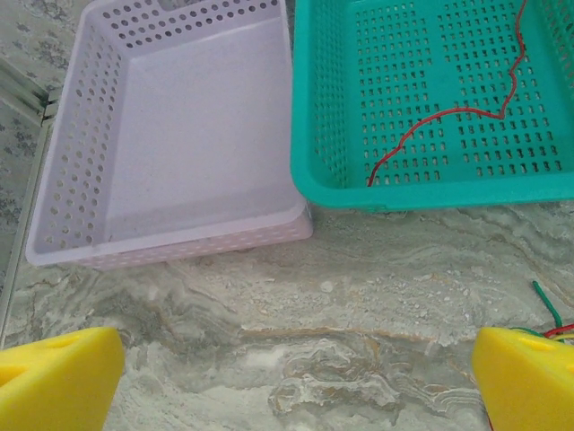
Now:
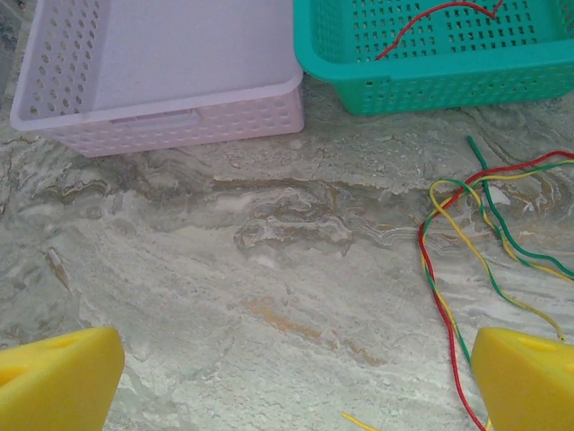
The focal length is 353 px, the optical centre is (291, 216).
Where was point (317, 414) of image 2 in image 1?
out of view
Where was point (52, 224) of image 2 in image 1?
hidden
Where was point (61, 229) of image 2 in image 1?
hidden
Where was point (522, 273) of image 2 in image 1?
hidden
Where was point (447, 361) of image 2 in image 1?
out of view
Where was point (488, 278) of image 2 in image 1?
hidden
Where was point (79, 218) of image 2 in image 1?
hidden
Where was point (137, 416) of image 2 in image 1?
out of view
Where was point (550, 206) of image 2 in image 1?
out of view
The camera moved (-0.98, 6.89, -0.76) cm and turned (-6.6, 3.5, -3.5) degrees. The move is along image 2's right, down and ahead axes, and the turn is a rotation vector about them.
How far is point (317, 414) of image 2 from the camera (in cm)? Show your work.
Same point in image 1: out of view, so can't triangulate
Estimated depth ≈ 26.6 cm
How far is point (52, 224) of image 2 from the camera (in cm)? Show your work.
Same point in image 1: hidden, so can't triangulate
Estimated depth ≈ 35.7 cm
